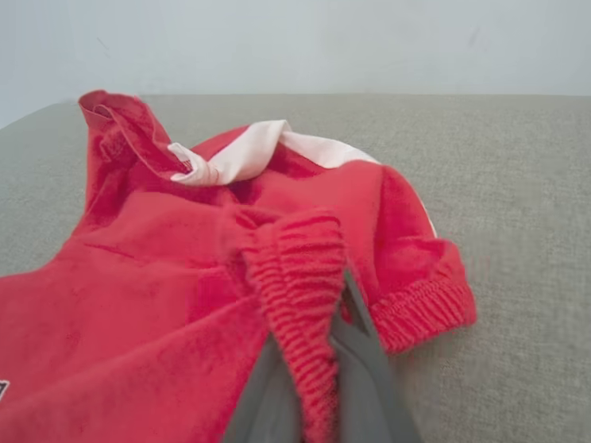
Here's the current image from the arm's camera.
Question: So how far away from us is the surface at column 221, row 79 in this picture?
A. 63.4 centimetres
B. 185.1 centimetres
C. 108.3 centimetres
Answer: A

Question: So how far away from us is the surface at column 353, row 61 in this picture?
A. 25.2 centimetres
B. 52.4 centimetres
Answer: B

Question: So how far away from us is the surface at column 515, row 308 in this picture?
A. 54.4 centimetres
B. 15.3 centimetres
C. 28.9 centimetres
Answer: B

Question: So how far away from us is the surface at column 168, row 217 in this picture?
A. 19.8 centimetres
B. 12.6 centimetres
C. 31.2 centimetres
D. 49.0 centimetres
Answer: A

Question: So how far away from us is the surface at column 17, row 405 in this picture?
A. 27.6 centimetres
B. 49.8 centimetres
C. 15.3 centimetres
Answer: C

Question: So how far away from us is the surface at column 122, row 287 in this picture?
A. 37.9 centimetres
B. 18.9 centimetres
Answer: B

Question: I'd like the distance from the camera to the surface at column 430, row 118.
A. 44.1 centimetres
B. 21.1 centimetres
C. 30.5 centimetres
D. 63.8 centimetres
Answer: C

Question: Based on this photo, what's the distance between the surface at column 168, row 217 and the surface at column 17, row 405?
A. 4.7 centimetres
B. 9.8 centimetres
Answer: B

